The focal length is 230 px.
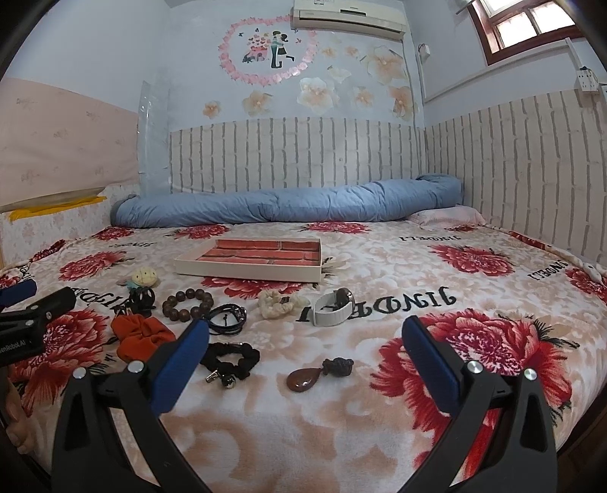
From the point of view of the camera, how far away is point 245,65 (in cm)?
122.1

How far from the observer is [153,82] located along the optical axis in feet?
3.82

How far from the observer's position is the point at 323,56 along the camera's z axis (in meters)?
1.23

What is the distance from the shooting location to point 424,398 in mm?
161

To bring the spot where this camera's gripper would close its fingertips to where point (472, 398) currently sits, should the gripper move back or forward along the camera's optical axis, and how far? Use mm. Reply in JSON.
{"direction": "back", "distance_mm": 83}

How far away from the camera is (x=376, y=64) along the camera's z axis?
49.27 inches

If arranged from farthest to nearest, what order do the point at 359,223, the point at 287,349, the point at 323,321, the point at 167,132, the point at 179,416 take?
the point at 167,132 → the point at 359,223 → the point at 323,321 → the point at 287,349 → the point at 179,416

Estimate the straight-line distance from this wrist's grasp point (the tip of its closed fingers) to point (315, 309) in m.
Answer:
0.23

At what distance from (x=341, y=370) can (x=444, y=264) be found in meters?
0.45

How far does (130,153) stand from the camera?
116.3cm

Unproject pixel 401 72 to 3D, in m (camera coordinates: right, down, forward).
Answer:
(0.729, -1.324, 1.267)

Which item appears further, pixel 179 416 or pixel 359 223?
pixel 359 223

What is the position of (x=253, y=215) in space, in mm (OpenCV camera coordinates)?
(-241, -159, 1082)

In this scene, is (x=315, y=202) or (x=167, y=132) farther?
(x=167, y=132)

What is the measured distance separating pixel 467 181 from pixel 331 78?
1105 mm

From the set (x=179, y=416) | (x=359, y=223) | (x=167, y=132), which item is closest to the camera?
(x=179, y=416)

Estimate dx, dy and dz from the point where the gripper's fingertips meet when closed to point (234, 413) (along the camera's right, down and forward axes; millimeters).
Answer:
(-60, 104, 27)

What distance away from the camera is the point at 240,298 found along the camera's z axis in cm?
39.0

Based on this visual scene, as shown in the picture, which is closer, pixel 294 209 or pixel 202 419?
pixel 202 419

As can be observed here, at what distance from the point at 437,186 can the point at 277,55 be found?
4.468 feet

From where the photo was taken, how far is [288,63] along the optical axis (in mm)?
1239

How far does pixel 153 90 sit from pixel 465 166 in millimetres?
2198

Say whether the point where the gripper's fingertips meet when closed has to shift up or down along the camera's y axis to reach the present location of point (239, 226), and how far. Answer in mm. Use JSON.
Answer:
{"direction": "up", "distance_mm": 136}

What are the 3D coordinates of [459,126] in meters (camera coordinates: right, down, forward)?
(0.913, -0.715, 1.007)

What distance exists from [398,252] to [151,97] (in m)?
1.91

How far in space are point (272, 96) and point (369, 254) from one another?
4.263 ft

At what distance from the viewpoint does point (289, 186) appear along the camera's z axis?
148.4 cm
